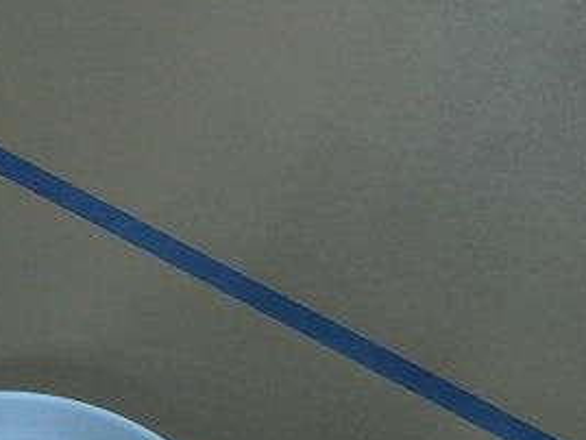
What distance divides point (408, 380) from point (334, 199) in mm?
78

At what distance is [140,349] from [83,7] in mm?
147

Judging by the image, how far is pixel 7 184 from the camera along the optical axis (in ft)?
1.350

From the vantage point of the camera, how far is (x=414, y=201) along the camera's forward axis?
15.90 inches

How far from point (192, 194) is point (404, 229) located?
0.086 meters

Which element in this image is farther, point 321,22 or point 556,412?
point 321,22

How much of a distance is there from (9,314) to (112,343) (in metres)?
0.042

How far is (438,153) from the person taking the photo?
40.9cm

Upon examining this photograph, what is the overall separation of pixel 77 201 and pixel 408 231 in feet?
0.437

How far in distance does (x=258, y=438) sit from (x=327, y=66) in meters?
0.154

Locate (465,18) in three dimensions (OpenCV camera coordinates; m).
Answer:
(0.073, -0.085, 0.423)

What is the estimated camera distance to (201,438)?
38.6 cm

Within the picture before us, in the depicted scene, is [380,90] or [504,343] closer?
[504,343]

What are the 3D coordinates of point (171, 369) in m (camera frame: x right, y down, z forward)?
(-0.047, 0.058, 0.392)

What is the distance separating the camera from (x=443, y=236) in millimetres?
400

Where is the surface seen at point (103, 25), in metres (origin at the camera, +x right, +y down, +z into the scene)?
(-0.079, -0.082, 0.427)

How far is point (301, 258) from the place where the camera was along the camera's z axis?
0.400 m

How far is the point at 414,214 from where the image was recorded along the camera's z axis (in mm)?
403

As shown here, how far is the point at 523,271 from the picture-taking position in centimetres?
39.5

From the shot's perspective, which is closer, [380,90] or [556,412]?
[556,412]

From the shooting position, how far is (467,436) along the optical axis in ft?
1.249
